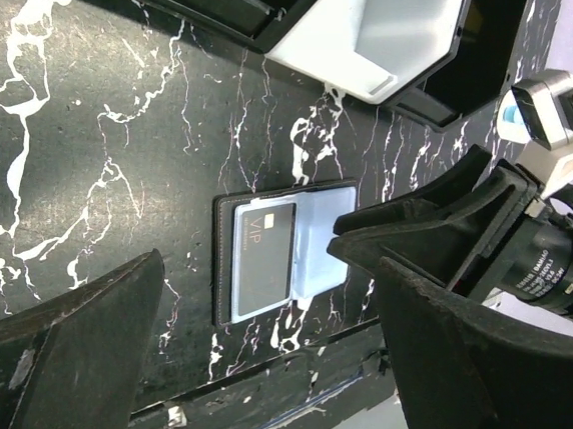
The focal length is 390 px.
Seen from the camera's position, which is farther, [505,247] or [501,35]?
[501,35]

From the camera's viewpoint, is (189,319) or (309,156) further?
(309,156)

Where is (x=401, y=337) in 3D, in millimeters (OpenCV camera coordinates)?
(32, 35, 113)

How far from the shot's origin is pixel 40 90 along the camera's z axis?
18.5cm

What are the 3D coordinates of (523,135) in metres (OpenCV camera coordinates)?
(0.381, -0.127, 0.639)

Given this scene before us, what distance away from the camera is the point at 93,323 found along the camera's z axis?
8.8 cm

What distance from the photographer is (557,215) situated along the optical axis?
0.25 meters

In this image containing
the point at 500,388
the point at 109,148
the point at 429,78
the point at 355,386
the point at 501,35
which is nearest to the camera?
the point at 500,388

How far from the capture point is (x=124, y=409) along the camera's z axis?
108 millimetres

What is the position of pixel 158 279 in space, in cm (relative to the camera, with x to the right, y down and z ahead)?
(-4.6, 2.3, 13.9)

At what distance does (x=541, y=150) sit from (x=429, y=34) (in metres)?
0.11

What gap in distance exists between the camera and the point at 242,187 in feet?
0.94

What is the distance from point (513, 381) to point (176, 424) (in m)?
0.30

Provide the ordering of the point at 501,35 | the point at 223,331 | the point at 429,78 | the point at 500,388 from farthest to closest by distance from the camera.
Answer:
the point at 429,78 > the point at 501,35 > the point at 223,331 > the point at 500,388

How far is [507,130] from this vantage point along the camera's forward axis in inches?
23.20

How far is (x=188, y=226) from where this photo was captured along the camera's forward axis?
0.26 metres

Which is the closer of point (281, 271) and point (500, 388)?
point (500, 388)

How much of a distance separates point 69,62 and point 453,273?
0.806 ft

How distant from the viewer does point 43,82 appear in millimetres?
185

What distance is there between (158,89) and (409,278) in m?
0.18

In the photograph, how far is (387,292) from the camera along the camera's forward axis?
128 mm

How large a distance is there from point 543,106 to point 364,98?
12.2 cm

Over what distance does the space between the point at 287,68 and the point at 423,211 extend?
0.14 m
